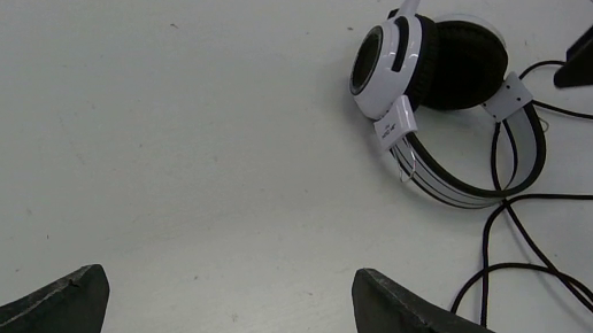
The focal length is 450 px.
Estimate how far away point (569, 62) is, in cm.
35.2
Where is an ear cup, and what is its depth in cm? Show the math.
Location: (474, 56)
Edges: (461, 108), (475, 24)
Size in pixels = √((475 - 461)² + (108 - 24)²) = 85 px
Actual size ≈ 8.2 cm
Depth = focal length × actual size / size in pixels = 450 × 8.2 / 85 = 43.4 cm
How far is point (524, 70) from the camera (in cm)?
54.1
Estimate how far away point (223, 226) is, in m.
0.390
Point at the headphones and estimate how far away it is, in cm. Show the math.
Location: (417, 61)
Edges: (396, 10), (498, 201)
Size in pixels = √((498 - 396)² + (201 - 10)²) = 217 px
Actual size ≈ 20.2 cm
Depth = focal length × actual size / size in pixels = 450 × 20.2 / 217 = 41.9 cm
